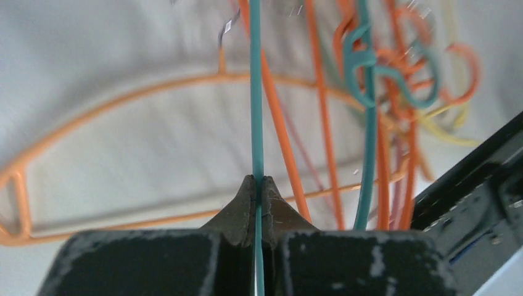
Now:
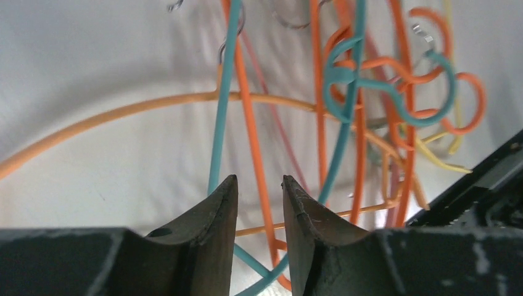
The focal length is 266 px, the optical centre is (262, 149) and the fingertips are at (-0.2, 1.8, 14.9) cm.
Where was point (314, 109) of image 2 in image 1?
[315, 87]
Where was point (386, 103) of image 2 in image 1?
[387, 81]
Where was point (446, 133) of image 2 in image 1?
[449, 106]
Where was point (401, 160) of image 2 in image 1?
[404, 134]
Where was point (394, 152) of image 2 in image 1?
[396, 127]
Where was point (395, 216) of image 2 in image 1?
[403, 190]
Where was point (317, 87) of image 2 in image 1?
[317, 66]
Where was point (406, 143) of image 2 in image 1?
[407, 115]
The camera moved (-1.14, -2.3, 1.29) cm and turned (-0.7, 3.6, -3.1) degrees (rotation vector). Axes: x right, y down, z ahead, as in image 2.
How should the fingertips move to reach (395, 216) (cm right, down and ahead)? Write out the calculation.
Match in image 1: (403, 190)
Lens distortion: small
Without the rotation = (403, 190) rotated by (0.7, -3.6, 3.1) degrees = (380, 192)
Parallax in y = 192 - 216 = -24 px
Pixels from centre = 192 - 149 = 43 px
Depth = (focal length * move down - pixels from centre * move ahead) / parallax = (266 * (-2.3) - 43 * 1.29) / (-24) = (-611.8 - 55.47) / (-24) = -667.27 / (-24) = 27.8 cm
Right of the camera = (x - centre x) * depth / focal length = (395 - 262) * 27.8 / 266 = 13.9 cm
Down from the camera = (y - centre y) * depth / focal length = (216 - 149) * 27.8 / 266 = 7.0 cm
From the fingertips = (right, down, depth) - fingertips = (13.9, 7.0, 27.8) - (-0.2, 1.8, 14.9) = (14.1, 5.2, 12.9) cm
Between the fingers? no
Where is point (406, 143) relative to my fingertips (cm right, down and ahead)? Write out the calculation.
Match in image 1: (407, 115)
Lens distortion: small
Without the rotation = (407, 115) rotated by (0.7, -3.6, 3.1) degrees = (388, 120)
Parallax in y = 120 - 143 = -23 px
Pixels from centre = 120 - 149 = -29 px
Depth = (focal length * move down - pixels from centre * move ahead) / parallax = (266 * (-2.3) - (-29) * 1.29) / (-23) = (-611.8 - (-37.41)) / (-23) = -574.39 / (-23) = 25.0 cm
Right of the camera = (x - centre x) * depth / focal length = (406 - 262) * 25.0 / 266 = 13.5 cm
Down from the camera = (y - centre y) * depth / focal length = (143 - 149) * 25.0 / 266 = -0.6 cm
From the fingertips = (right, down, depth) - fingertips = (13.5, -0.6, 25.0) - (-0.2, 1.8, 14.9) = (13.7, -2.4, 10.1) cm
Between the fingers? no
